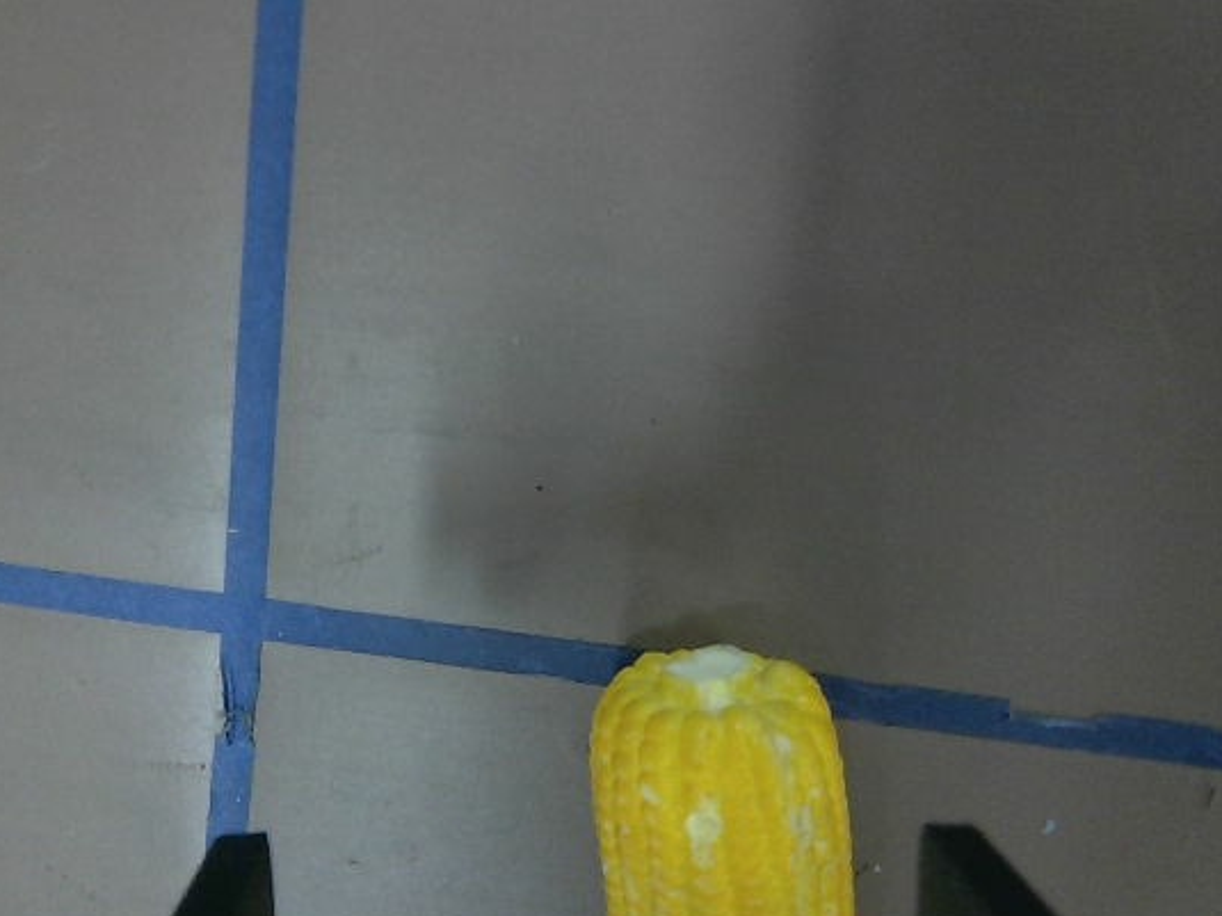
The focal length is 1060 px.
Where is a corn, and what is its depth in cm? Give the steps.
Position in the image: (713, 745)
Edges: (599, 842), (848, 830)
Size in pixels = sqrt((848 - 599)^2 + (842 - 830)^2) = 249 px
Actual size ≈ 4.8 cm
Distance from the camera = focal length * actual size / size in pixels = 1060 * 4.8 / 249 = 20.4 cm
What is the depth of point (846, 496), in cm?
22.9
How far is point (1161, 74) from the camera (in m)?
0.211
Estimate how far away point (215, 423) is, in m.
0.237
